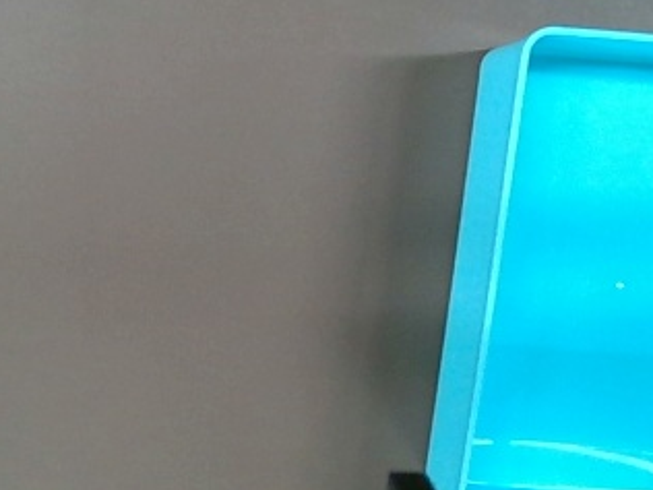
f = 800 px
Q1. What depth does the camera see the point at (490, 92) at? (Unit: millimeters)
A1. I'd say 495 mm.

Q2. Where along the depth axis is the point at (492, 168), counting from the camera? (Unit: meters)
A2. Approximately 0.474 m.

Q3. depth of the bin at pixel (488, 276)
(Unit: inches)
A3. It's about 18.2 in away.

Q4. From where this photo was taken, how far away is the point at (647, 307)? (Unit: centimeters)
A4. 57.3 cm, roughly.

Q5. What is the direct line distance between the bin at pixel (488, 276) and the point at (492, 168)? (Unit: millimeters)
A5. The distance is about 62 mm.

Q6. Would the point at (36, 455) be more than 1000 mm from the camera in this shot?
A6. nope

